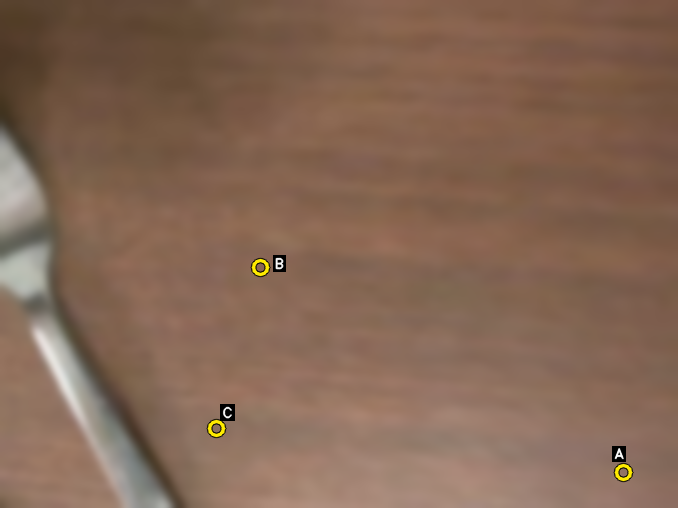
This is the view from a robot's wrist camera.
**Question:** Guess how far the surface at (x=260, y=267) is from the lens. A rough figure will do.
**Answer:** 8 inches.

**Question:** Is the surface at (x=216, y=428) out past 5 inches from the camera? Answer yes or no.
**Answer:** Yes.

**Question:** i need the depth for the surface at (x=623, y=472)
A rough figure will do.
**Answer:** 8 inches.

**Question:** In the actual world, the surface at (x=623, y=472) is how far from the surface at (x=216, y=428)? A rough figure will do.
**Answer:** 4 inches.

